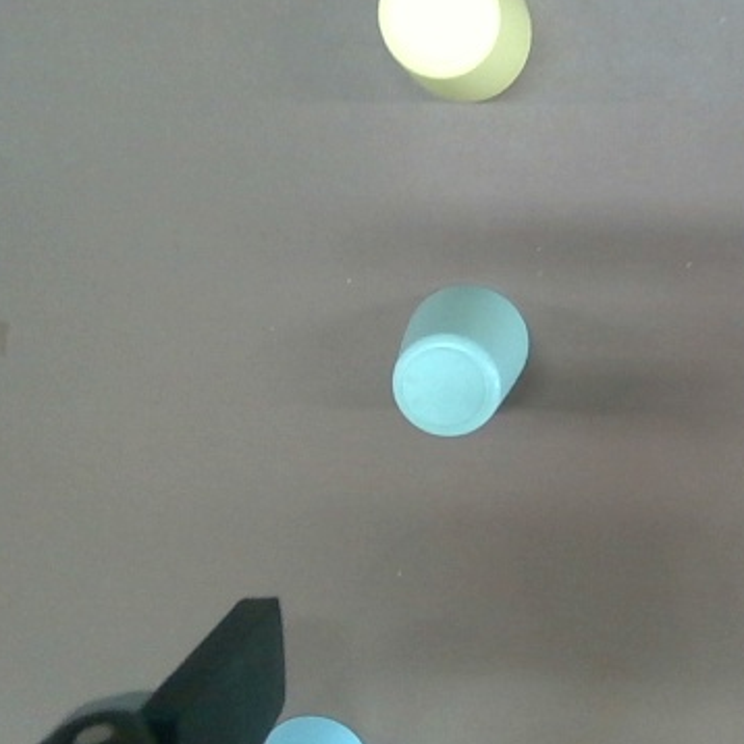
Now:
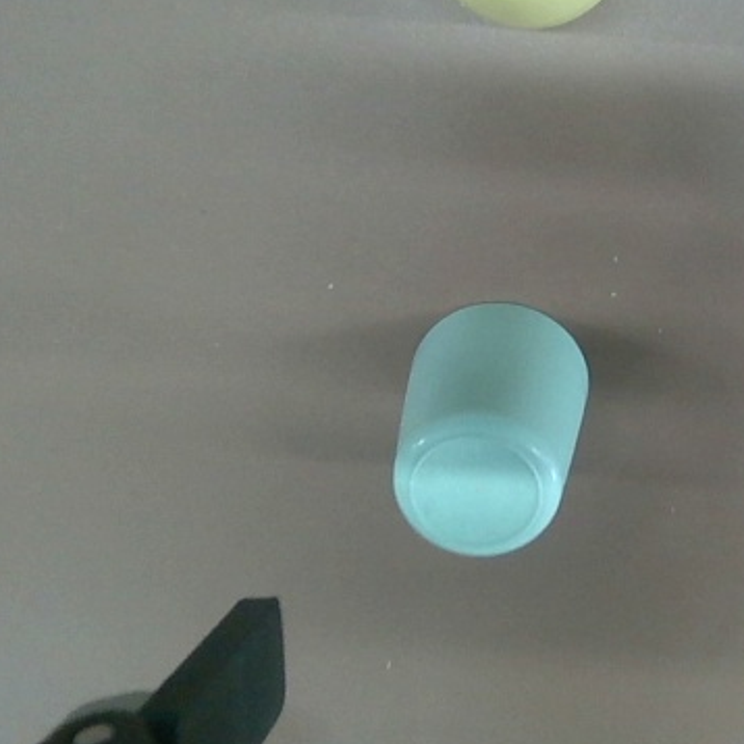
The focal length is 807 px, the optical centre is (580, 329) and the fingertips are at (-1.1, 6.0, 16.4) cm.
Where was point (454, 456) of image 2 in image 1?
[432, 360]
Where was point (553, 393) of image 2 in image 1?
[501, 331]
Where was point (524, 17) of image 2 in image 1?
[462, 93]
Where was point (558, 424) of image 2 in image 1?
[503, 348]
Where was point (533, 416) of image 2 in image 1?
[484, 337]
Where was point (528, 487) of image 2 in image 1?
[482, 379]
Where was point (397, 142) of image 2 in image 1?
[390, 180]
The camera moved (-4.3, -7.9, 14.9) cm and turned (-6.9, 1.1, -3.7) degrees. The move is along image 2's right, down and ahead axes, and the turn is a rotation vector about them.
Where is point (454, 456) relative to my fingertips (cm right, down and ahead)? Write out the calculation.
Match in image 1: (432, 360)
Lens distortion: small
With the camera's turn undone = (432, 360) rotated by (6.9, -1.1, 3.7) degrees = (417, 252)
Disparity in y = 252 − 456 = -204 px
Pixels from centre = 252 − 329 = -77 px
Depth = (focal length × move down − pixels from centre × move ahead) / disparity = (807 × (-7.9) − (-77) × 14.9) / (-204) = (-6375.3 − (-1147.3)) / (-204) = -5228 / (-204) = 25.6 cm
Right of the camera = (x − centre x) × depth / focal length = (454 − 580) × 25.6 / 807 = -4.0 cm
Down from the camera = (y − centre y) × depth / focal length = (456 − 329) × 25.6 / 807 = 4.0 cm
Offset = (right, down, depth) − fingertips = (-4.0, 4.0, 25.6) − (-1.1, 6.0, 16.4) = (-2.9, -2.0, 9.2) cm
Would the fingertips close on that exact spot? no
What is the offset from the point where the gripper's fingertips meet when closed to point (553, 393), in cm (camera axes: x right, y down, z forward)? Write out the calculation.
Match in image 1: (501, 331)
Lens distortion: small
With the camera's turn undone = (501, 331) rotated by (6.9, -1.1, 3.7) degrees = (488, 228)
Disparity in y = 228 − 393 = -165 px
Pixels from centre = 228 − 329 = -101 px
Depth = (focal length × move down − pixels from centre × move ahead) / disparity = (807 × (-7.9) − (-101) × 14.9) / (-165) = (-6375.3 − (-1504.9)) / (-165) = -4870.4 / (-165) = 29.5 cm
Right of the camera = (x − centre x) × depth / focal length = (553 − 580) × 29.5 / 807 = -1.0 cm
Down from the camera = (y − centre y) × depth / focal length = (393 − 329) × 29.5 / 807 = 2.3 cm
Offset = (right, down, depth) − fingertips = (-1.0, 2.3, 29.5) − (-1.1, 6.0, 16.4) = (0.1, -3.7, 13.1) cm
Would the fingertips close on that exact spot? no
